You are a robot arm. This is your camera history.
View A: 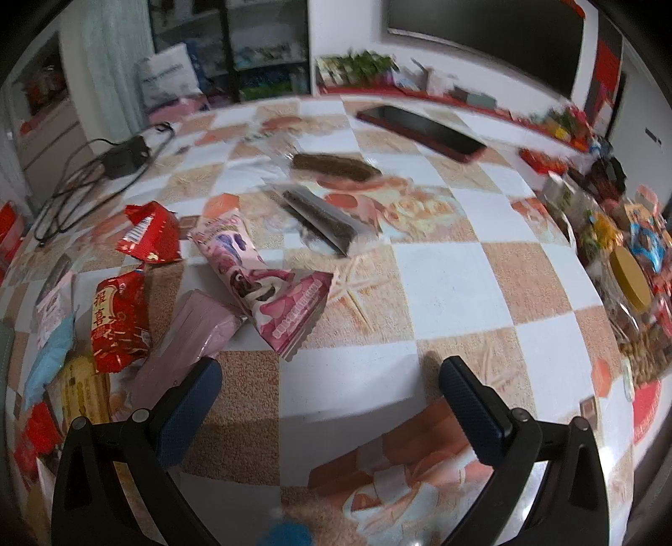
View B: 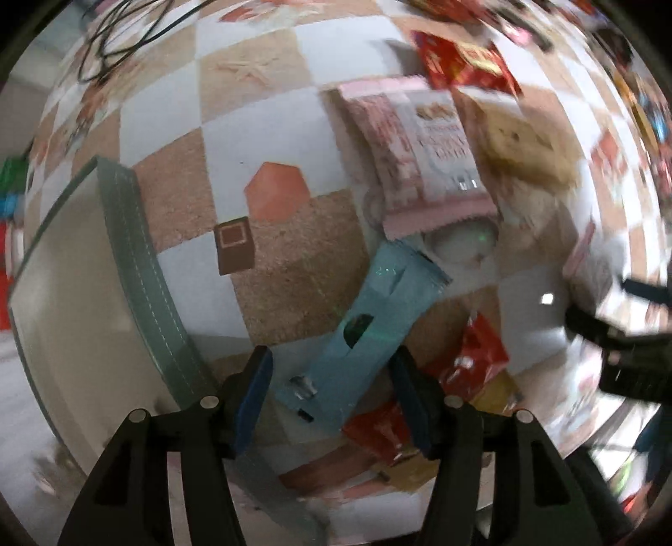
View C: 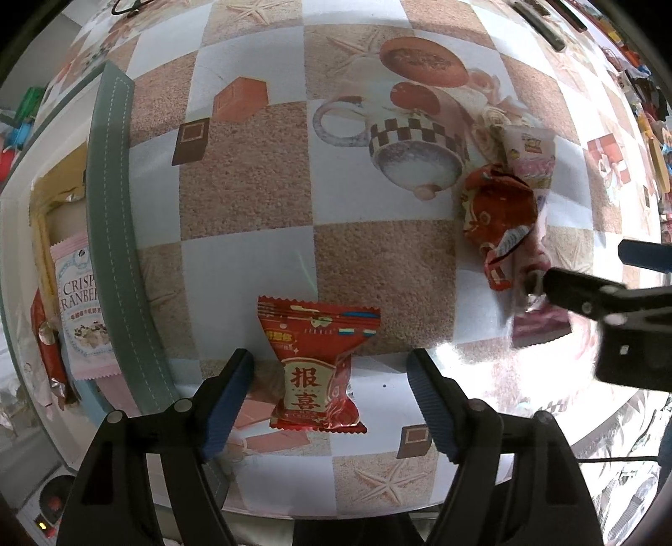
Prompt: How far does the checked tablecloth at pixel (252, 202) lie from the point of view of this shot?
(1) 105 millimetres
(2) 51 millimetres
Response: 1

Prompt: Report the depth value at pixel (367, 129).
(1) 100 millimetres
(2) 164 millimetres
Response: 1

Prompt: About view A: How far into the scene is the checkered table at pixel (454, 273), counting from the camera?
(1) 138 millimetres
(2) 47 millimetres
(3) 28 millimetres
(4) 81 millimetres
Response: 1

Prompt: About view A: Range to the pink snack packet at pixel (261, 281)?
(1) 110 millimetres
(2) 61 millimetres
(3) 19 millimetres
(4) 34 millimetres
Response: 1

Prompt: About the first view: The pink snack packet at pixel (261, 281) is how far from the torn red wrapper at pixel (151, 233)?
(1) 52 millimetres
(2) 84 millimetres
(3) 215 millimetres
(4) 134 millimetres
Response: 2

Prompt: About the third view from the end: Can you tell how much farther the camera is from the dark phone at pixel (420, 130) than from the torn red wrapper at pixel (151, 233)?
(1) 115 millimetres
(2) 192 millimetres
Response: 1

